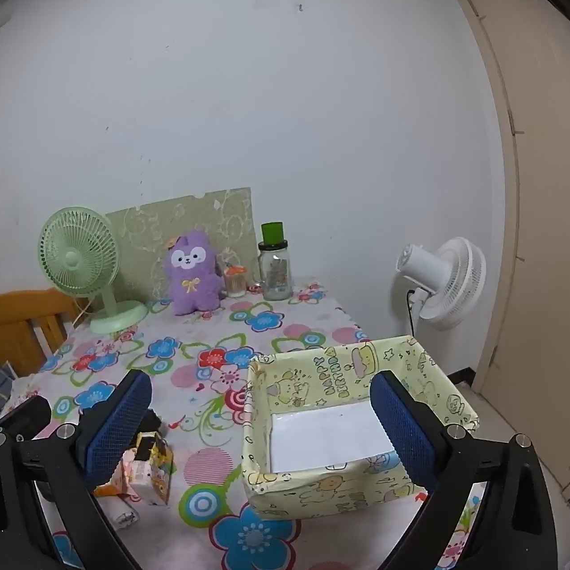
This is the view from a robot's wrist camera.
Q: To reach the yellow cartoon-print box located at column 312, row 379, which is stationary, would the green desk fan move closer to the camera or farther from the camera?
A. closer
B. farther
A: A
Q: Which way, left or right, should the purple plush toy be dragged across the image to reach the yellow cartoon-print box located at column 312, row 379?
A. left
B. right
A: B
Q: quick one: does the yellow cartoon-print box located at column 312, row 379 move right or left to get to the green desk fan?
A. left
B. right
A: A
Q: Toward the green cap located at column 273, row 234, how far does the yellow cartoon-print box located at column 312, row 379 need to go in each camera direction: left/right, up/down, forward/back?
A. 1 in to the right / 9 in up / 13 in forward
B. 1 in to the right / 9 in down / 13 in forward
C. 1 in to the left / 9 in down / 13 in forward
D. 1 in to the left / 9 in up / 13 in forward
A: D
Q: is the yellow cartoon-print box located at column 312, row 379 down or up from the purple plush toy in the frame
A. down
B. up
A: A
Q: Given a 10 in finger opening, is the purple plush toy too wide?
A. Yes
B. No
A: B
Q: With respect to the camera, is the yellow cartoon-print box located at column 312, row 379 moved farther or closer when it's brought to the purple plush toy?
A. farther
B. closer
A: A
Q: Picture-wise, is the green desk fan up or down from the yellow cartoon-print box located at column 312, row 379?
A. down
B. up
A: B
